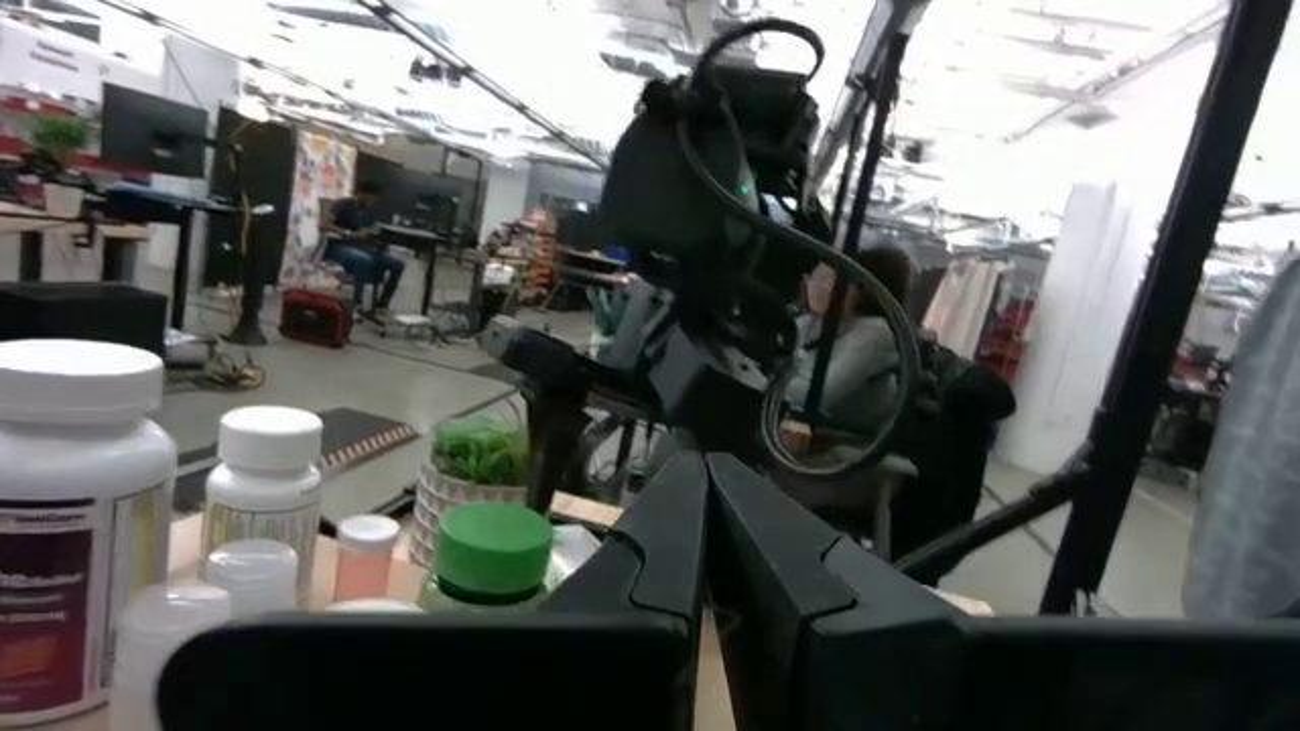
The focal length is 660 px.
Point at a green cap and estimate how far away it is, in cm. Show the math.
Position in the image: (494, 537)
Edges: (439, 541), (548, 555)
Size in the image = √((548 - 439)² + (555 - 541)²) = 110 px
True size ≈ 4.0 cm
Distance = focal length × true size / size in the image = 660 × 4.0 / 110 = 24.0 cm
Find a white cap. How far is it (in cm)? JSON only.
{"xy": [74, 382], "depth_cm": 21.8}
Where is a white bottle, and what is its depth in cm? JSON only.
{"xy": [265, 480], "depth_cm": 30.5}
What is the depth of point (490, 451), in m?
0.61
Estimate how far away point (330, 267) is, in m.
5.31
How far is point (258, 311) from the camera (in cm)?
454.6
